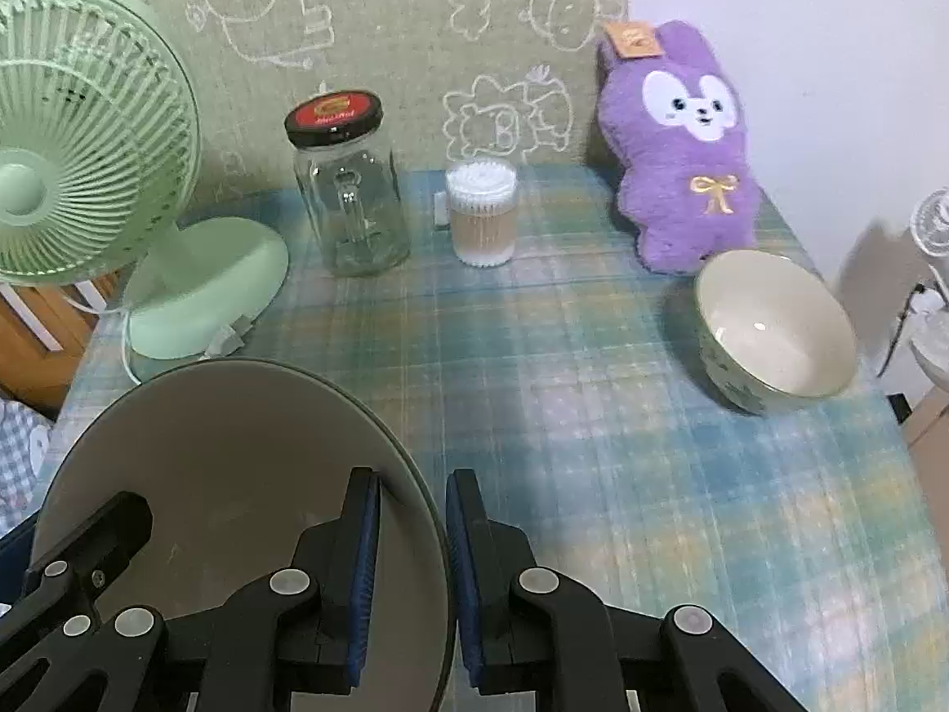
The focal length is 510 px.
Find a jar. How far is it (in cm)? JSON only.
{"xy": [346, 175], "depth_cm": 33.3}
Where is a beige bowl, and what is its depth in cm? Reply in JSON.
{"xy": [777, 340], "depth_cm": 29.1}
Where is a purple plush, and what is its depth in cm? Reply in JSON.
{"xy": [668, 112], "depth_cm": 32.2}
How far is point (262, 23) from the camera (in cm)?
35.5
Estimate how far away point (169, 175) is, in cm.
26.3
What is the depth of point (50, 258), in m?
0.250
